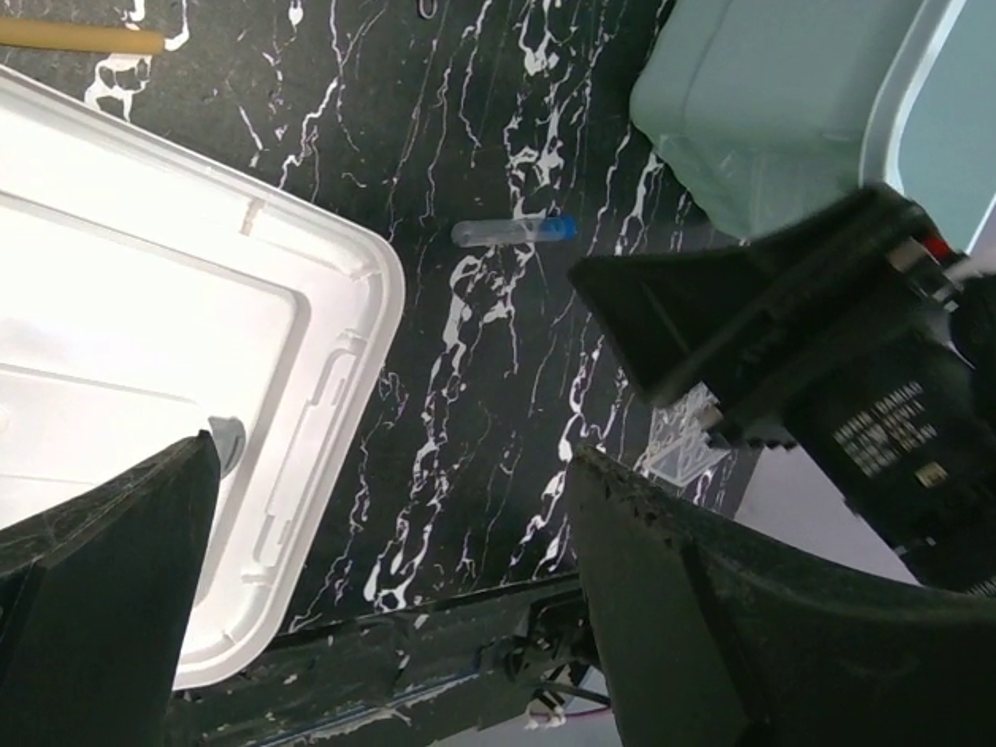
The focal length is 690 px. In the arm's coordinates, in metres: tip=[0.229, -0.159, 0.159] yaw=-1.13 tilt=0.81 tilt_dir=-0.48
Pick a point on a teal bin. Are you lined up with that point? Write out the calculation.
Teal bin: pixel (817, 89)
Going straight down, the gripper lands at: (141, 297)
Offset right in the image ≈ 0.265 m
Offset up in the image ≈ 0.068 m
Image right, in the arm's axes = (cos(yaw), sin(yaw)) = (cos(-1.13), sin(-1.13)) = (0.427, -0.904)
Image up, in the arm's axes = (-sin(yaw), cos(yaw)) = (0.904, 0.427)
Move = offset right × image right + offset up × image up = 0.265 × (0.427, -0.904) + 0.068 × (0.904, 0.427) = (0.175, -0.211) m
Target = tip + move = (0.229, -0.159) + (0.175, -0.211) = (0.404, -0.370) m
Distance to move = √(0.175² + (-0.211)²) = 0.274 m
Lined up (within 0.02 m)? 0.274 ≥ 0.02, so no
